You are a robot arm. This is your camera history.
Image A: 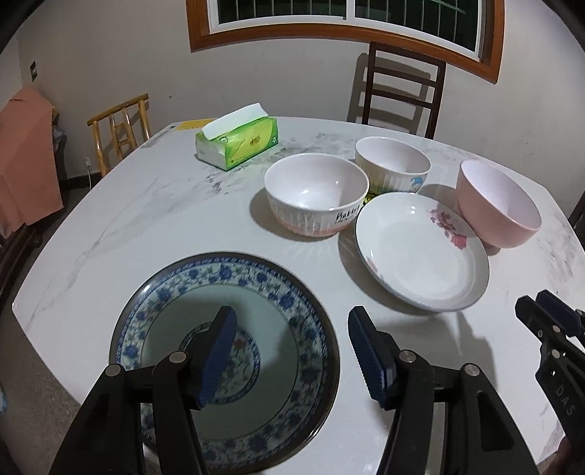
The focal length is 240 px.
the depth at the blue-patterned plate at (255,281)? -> 8.4 inches
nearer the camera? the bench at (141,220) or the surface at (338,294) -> the surface at (338,294)
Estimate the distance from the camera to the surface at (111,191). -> 15.0 inches
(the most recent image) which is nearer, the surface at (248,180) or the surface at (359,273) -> the surface at (359,273)
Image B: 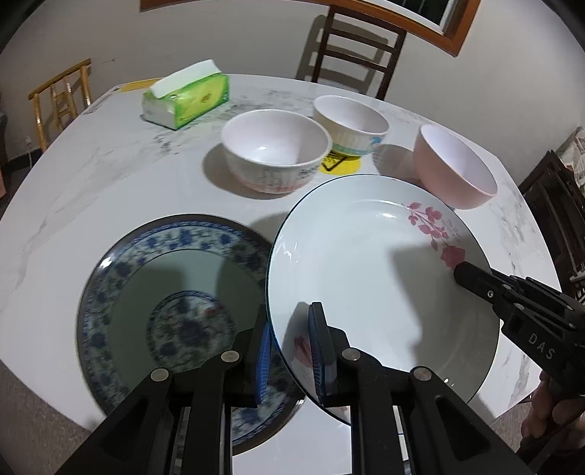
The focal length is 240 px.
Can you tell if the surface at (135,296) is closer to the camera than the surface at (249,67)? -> yes
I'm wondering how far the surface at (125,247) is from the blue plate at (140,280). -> 1.3 inches
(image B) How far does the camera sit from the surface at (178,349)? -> 5.9 inches
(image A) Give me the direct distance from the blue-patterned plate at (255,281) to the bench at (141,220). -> 9.1 inches
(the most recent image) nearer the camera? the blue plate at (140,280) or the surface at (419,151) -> the blue plate at (140,280)
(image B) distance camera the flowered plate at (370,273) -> 6.0 inches
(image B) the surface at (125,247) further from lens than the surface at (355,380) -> yes
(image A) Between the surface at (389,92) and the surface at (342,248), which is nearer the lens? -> the surface at (342,248)
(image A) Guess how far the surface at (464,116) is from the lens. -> 33.3 inches
